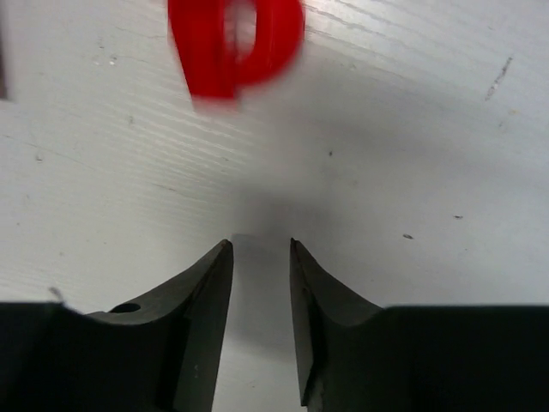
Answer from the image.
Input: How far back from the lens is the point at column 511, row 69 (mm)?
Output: roughly 120 mm
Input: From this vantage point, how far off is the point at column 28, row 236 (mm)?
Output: roughly 163 mm
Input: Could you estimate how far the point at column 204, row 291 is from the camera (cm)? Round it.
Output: roughly 9 cm
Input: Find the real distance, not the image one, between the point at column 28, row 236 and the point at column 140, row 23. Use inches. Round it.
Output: roughly 5 in
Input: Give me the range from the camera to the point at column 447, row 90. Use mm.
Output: roughly 124 mm
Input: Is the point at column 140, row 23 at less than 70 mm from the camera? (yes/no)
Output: no
